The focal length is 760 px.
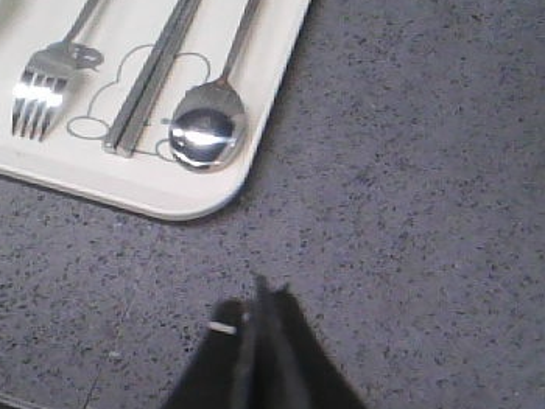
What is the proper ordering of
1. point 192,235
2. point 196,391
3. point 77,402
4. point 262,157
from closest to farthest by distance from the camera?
point 196,391, point 77,402, point 192,235, point 262,157

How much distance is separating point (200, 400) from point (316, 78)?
0.335m

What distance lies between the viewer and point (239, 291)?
342 mm

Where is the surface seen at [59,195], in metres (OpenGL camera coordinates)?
(-0.101, 0.004, -0.363)

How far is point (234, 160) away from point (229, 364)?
0.284m

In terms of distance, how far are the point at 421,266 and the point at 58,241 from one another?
0.543 ft

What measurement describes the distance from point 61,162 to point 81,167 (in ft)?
0.034

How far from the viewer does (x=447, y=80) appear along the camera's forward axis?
0.411 metres

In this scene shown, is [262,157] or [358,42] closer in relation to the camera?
[262,157]

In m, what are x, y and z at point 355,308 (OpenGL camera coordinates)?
(0.036, -0.045, -0.341)

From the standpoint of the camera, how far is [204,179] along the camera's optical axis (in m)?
0.368

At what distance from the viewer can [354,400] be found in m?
0.086

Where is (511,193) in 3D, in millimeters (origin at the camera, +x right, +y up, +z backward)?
(115, 6, -376)

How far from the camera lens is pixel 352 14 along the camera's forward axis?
433 mm

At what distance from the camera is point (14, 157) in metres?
0.369

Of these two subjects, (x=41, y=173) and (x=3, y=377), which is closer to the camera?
(x=3, y=377)

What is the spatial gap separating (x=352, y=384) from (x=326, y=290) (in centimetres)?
4.3

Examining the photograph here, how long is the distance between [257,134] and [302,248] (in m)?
0.059

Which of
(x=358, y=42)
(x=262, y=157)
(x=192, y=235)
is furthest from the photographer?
(x=358, y=42)

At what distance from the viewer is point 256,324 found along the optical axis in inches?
4.16

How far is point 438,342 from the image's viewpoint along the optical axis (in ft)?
1.103

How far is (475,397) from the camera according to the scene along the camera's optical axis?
0.325 m

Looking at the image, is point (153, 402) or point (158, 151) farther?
point (158, 151)
